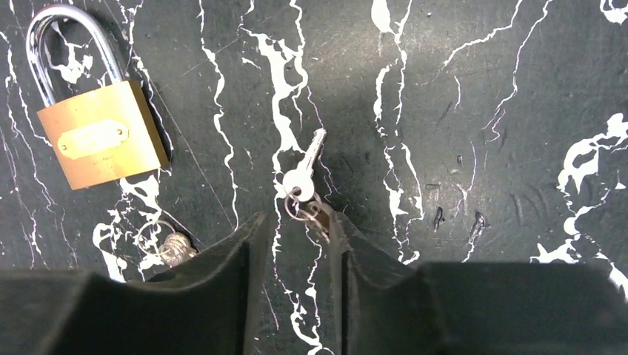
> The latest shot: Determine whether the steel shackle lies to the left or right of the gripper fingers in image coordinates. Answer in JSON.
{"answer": "left"}
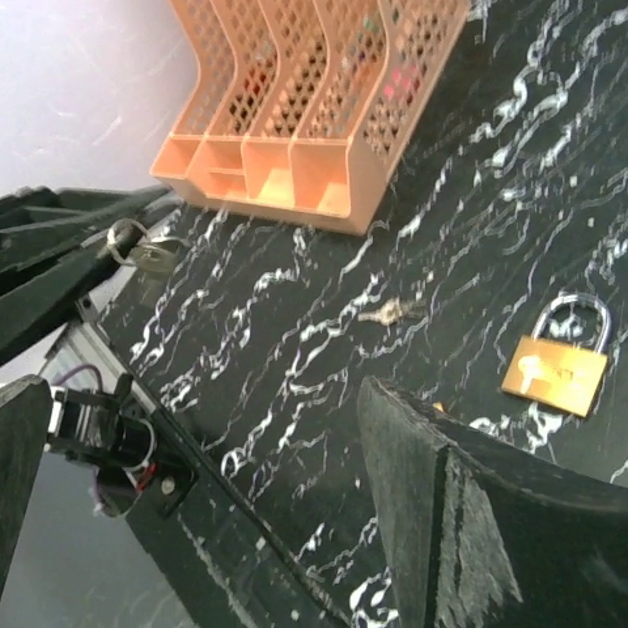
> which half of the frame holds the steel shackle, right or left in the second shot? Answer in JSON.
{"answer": "right"}
